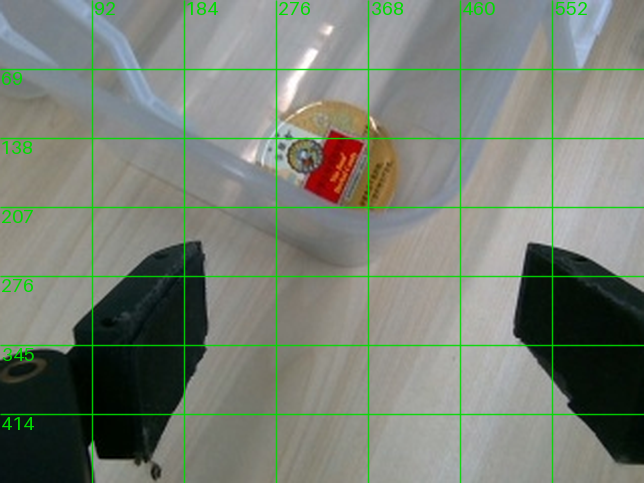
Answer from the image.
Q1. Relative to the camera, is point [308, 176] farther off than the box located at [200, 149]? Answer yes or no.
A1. Yes.

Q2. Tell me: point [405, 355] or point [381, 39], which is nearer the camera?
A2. Point [405, 355].

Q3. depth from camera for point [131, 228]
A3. Approx. 0.231 m.

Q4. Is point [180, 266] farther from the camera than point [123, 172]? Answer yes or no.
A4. No.

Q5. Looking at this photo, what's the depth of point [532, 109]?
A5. Approx. 0.253 m.

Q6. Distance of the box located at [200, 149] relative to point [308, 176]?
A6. Approx. 0.082 m.

